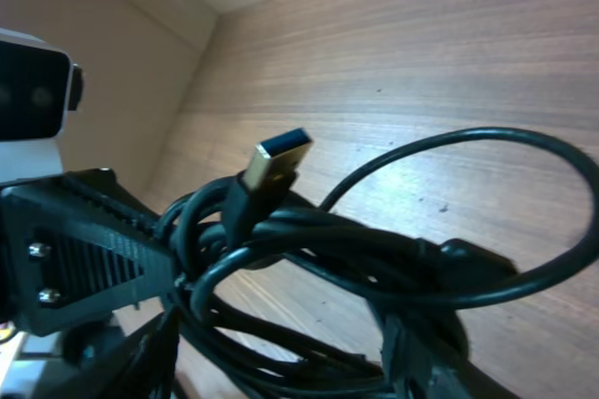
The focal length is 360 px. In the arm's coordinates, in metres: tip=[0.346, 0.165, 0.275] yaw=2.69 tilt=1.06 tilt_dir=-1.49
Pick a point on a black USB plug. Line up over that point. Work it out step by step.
Black USB plug: at (263, 182)
Going straight down, the gripper lands at: (522, 351)
Error right in the image: about 0.009 m (as if seen from straight overhead; perspective puts the point's pixel left of the landing spot)
Error up in the image: about 0.034 m
Image right, in the arm's axes = (cos(yaw), sin(yaw)) = (cos(2.69), sin(2.69)) = (-0.900, 0.436)
Image up, in the arm's axes = (-sin(yaw), cos(yaw)) = (-0.436, -0.900)
Move = error right * image right + error up * image up = 0.009 * (-0.900, 0.436) + 0.034 * (-0.436, -0.900) = (-0.023, -0.027) m
Target = tip + move = (0.346, 0.165) + (-0.023, -0.027) = (0.323, 0.138) m
Distance to move = sqrt((-0.023)^2 + (-0.027)^2) = 0.035 m
Lined up before moving (within 0.02 m)? 0.035 >= 0.02, so no
